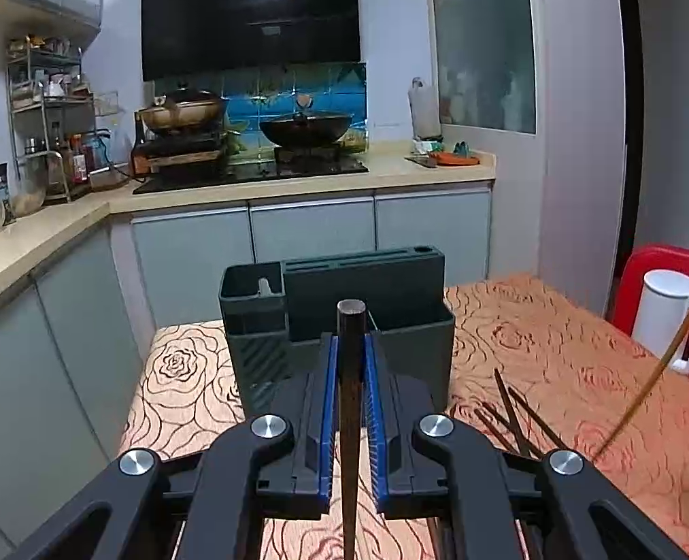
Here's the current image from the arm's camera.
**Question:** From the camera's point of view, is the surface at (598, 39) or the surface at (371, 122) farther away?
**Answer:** the surface at (371, 122)

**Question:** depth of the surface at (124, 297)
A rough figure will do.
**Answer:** 1.21 m

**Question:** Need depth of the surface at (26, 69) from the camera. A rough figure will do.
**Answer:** 0.95 m

